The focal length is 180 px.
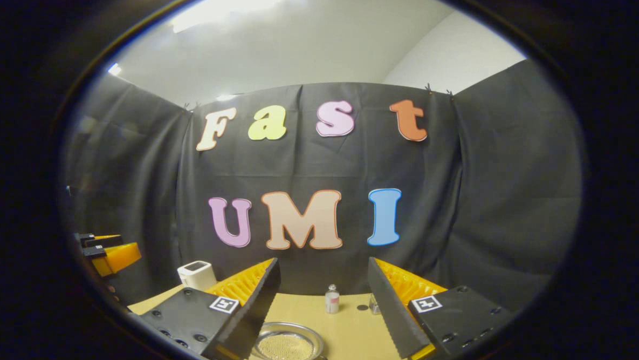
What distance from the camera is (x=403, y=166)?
0.777m

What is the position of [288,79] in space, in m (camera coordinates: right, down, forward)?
(-0.452, -1.641, 2.071)

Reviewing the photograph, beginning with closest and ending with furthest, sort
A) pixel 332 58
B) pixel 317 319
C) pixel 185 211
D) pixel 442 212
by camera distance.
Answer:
pixel 317 319
pixel 442 212
pixel 185 211
pixel 332 58

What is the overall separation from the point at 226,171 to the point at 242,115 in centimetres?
39.7

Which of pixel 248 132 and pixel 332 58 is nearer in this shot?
pixel 248 132

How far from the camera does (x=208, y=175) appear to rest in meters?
0.858

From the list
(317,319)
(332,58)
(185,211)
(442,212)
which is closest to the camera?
(317,319)

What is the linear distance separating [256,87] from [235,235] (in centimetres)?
223.3

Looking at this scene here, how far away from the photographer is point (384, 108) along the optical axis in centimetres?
83.9

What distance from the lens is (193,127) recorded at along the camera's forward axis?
3.095ft

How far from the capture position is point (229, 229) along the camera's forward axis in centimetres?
79.2

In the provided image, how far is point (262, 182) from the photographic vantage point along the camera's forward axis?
32.39 inches

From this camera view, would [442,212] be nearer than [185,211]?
Yes

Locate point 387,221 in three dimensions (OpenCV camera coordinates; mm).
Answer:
(322, 219, 744)

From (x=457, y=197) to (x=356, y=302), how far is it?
0.827 meters

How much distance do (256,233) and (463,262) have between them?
1.087 meters

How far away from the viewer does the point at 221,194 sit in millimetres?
829

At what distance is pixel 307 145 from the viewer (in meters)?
0.834

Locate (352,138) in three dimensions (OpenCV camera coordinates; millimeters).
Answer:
(161, -231, 821)

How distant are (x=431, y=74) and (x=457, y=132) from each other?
0.716m

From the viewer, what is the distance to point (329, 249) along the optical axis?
2.459 ft

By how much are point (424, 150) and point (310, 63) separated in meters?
1.957
